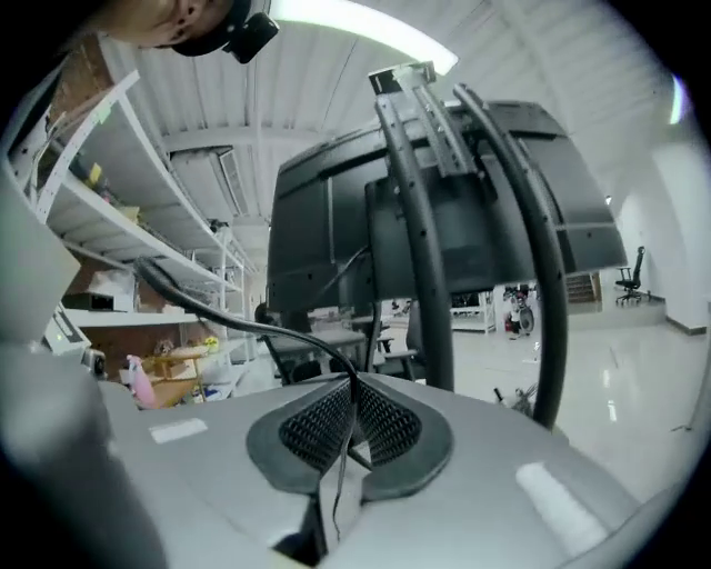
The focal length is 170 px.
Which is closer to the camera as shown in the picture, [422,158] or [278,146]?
[422,158]

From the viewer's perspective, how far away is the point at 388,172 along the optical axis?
1.323ft

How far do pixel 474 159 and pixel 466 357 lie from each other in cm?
275.2

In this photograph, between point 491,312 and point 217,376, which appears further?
point 491,312

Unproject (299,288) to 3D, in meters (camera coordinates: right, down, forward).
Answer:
(-0.163, 0.004, 0.472)

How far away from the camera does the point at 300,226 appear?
1.706 feet

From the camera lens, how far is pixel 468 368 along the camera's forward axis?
1.839 metres

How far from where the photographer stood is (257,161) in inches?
65.32

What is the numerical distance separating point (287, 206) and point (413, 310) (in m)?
1.387

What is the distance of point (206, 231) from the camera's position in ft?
4.204

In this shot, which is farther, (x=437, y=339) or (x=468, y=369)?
(x=468, y=369)

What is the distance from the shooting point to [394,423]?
6.9cm

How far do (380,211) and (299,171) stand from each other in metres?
0.427

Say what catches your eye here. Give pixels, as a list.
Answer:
- cable (221, 318)

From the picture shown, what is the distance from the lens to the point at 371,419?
0.084 m

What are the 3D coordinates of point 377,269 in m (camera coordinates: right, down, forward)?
(0.048, -0.040, 0.378)

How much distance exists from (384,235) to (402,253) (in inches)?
2.49

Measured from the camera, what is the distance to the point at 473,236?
0.298 m
